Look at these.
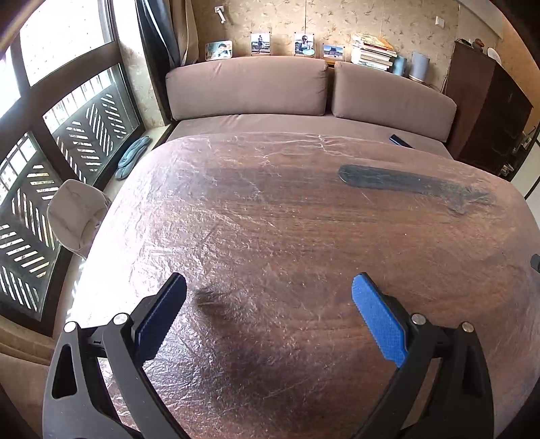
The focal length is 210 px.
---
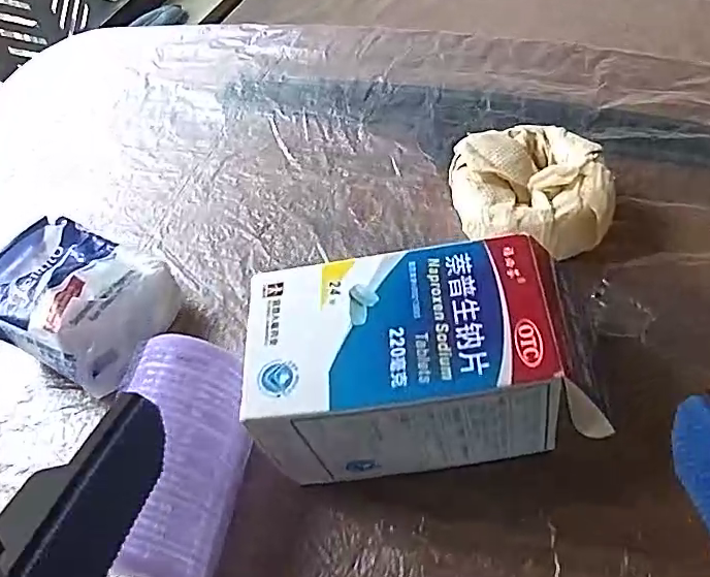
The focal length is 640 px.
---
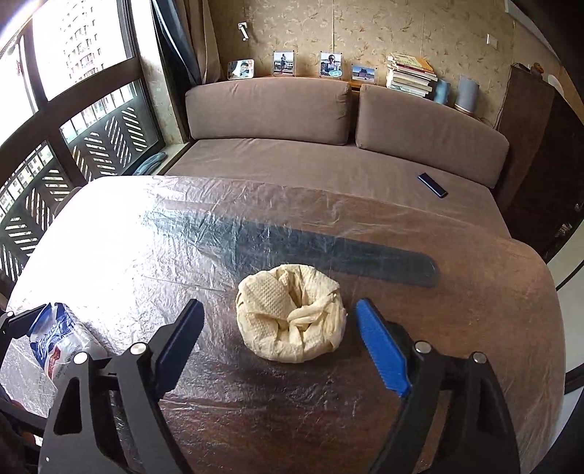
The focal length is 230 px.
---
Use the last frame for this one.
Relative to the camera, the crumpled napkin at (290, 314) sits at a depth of 4.2 inches.
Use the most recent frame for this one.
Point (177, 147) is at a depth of 49.5 inches.
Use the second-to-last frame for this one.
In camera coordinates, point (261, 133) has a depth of 11.4 inches.
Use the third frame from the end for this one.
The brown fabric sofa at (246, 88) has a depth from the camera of 38.5 inches.
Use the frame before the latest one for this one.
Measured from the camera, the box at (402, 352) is 5.9 inches away.
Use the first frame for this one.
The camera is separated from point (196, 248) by 5.3 inches.
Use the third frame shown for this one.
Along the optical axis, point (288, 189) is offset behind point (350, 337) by 3.2 inches.
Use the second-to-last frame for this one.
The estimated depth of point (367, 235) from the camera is 9.4 inches.
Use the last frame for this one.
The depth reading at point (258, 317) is 4.2 inches.
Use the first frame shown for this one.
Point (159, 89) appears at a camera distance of 37.3 inches.
